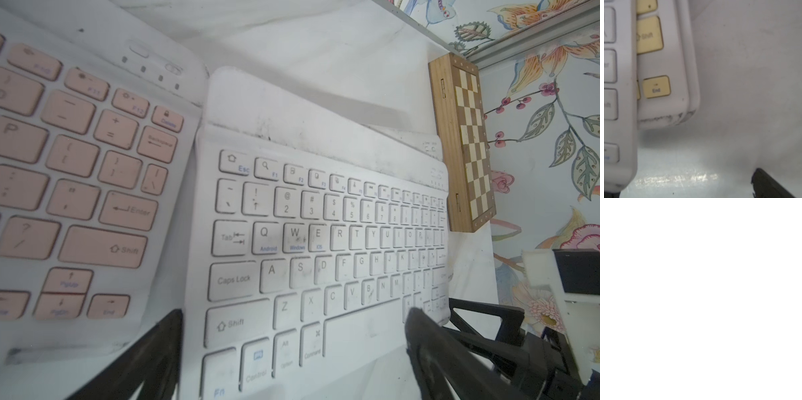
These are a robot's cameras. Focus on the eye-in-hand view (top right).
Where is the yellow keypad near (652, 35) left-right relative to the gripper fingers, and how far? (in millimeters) It comes to 17 millimeters left.
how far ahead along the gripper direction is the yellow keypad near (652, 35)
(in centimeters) 1.0 centimeters from the fingertips.
